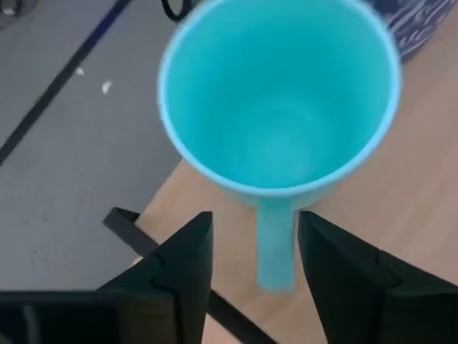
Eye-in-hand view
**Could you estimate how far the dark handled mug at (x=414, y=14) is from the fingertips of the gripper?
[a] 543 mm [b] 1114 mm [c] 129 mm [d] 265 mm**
c

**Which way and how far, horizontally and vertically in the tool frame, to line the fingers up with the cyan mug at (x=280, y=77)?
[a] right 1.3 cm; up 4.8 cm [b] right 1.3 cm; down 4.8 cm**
a

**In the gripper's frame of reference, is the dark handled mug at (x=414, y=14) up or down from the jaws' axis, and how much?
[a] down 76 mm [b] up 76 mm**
b

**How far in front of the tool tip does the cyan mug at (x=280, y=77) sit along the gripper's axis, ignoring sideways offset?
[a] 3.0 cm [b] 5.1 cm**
b

